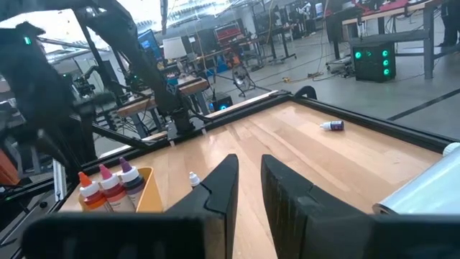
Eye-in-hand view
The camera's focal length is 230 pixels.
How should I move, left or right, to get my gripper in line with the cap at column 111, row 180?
left

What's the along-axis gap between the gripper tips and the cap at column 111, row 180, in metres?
approximately 0.224 m

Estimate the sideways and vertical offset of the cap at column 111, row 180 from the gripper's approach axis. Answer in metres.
0.202 m left, then 0.153 m down

